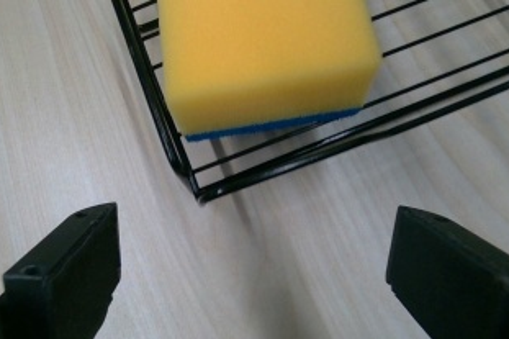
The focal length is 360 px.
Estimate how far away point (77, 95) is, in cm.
19.8
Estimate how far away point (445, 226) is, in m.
0.07
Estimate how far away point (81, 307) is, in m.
0.07
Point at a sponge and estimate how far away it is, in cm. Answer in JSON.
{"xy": [274, 61], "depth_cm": 11.2}
